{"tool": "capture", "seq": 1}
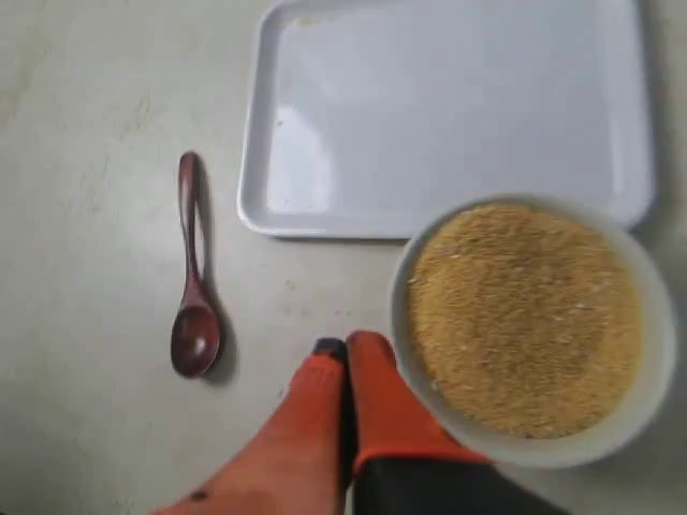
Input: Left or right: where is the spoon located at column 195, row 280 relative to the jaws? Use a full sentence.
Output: To reach the spoon located at column 195, row 280, the hand has to go left.
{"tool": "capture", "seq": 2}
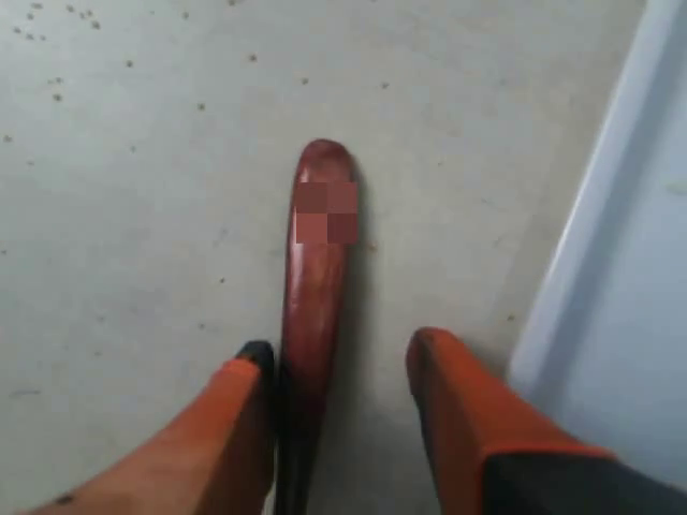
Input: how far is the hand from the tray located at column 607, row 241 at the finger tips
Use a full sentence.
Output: From the end effector fingertips to the tray located at column 607, row 241 it is 0.066 meters.
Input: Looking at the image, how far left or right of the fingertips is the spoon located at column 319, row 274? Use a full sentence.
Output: In the left-right direction, the spoon located at column 319, row 274 is displaced from the claw by 0.006 meters left.
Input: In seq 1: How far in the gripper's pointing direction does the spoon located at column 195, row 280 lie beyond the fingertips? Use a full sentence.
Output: The remaining forward travel before the fingers are even with the spoon located at column 195, row 280 is 0.246 meters.
